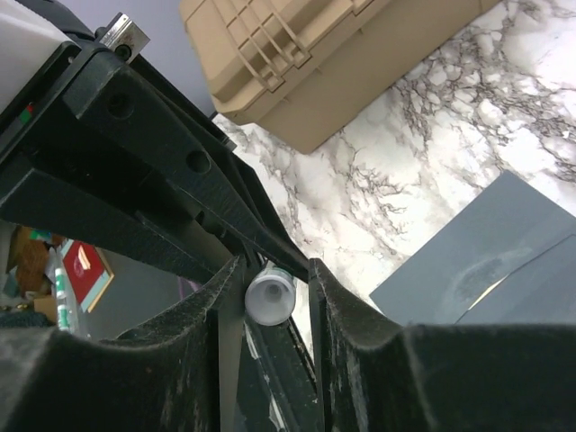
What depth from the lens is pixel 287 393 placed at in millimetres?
479

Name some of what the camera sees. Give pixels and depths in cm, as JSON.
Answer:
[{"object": "letter", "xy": [493, 290], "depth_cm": 37.8}]

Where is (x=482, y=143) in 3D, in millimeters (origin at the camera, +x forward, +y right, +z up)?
(426, 234, 91)

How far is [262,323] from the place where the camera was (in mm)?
138

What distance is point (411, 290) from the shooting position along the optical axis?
42.6 cm

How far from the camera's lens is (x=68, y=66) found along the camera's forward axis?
0.357 ft

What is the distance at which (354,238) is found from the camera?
0.49 metres

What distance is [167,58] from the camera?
663 mm

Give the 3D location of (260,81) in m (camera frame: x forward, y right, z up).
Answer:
(0.388, -0.033, 0.151)

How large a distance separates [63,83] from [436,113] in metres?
0.46

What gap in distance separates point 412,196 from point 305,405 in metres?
0.31

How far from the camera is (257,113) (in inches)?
16.56

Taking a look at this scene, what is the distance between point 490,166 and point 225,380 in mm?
418

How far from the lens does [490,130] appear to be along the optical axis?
1.393ft

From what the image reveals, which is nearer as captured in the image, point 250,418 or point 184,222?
point 184,222

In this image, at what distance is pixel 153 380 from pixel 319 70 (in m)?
0.42

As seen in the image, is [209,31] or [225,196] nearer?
[225,196]

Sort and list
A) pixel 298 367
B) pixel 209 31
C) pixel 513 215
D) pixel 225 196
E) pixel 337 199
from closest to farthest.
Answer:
pixel 225 196
pixel 513 215
pixel 209 31
pixel 298 367
pixel 337 199
